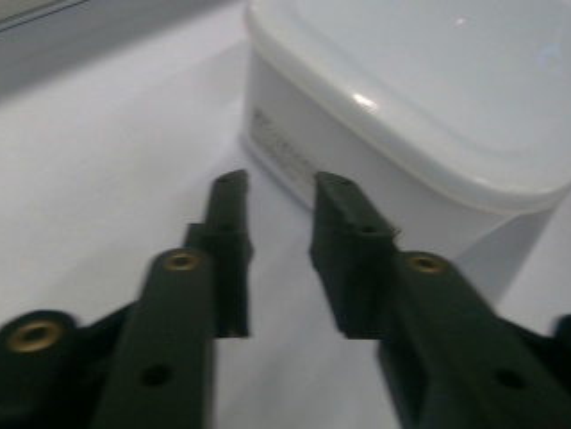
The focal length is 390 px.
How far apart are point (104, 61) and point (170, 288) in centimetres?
16.0

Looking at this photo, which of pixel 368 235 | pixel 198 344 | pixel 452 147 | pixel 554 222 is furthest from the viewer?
pixel 554 222

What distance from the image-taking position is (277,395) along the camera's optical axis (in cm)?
12.0

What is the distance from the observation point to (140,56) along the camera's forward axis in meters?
0.188

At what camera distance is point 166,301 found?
65mm

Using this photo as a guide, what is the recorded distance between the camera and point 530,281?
16.3cm

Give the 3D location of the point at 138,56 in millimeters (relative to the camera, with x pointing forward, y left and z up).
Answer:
(188, 74, 80)

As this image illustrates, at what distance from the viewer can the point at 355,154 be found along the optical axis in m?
0.112

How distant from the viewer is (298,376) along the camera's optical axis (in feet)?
0.409

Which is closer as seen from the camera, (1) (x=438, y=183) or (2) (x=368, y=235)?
(2) (x=368, y=235)

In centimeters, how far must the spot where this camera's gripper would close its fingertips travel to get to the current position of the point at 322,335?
4.2

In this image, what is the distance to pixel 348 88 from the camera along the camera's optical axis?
110 millimetres

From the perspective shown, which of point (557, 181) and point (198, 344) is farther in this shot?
point (557, 181)

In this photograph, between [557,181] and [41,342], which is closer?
[41,342]

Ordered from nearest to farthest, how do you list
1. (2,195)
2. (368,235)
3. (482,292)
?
1. (368,235)
2. (2,195)
3. (482,292)

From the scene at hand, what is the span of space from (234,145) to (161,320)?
0.119 meters

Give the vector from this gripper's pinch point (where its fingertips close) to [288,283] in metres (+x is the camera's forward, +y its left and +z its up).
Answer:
(0.028, 0.000, -0.019)

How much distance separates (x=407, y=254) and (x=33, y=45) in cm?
19.9

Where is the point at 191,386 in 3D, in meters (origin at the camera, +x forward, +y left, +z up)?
(0.049, 0.012, -0.022)

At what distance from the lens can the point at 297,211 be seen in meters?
0.158

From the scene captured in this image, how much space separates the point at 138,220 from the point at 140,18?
12.7 centimetres

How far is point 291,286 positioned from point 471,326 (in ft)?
0.268

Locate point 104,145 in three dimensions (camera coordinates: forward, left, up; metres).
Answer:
(0.156, 0.076, 0.029)

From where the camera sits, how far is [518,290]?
160 mm

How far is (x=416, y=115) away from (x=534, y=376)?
0.073m

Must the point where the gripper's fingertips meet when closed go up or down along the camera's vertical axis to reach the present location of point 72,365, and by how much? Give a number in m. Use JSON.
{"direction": "down", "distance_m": 0.017}

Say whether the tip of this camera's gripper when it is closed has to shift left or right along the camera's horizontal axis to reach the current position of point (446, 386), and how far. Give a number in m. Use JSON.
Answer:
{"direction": "right", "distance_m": 0.022}
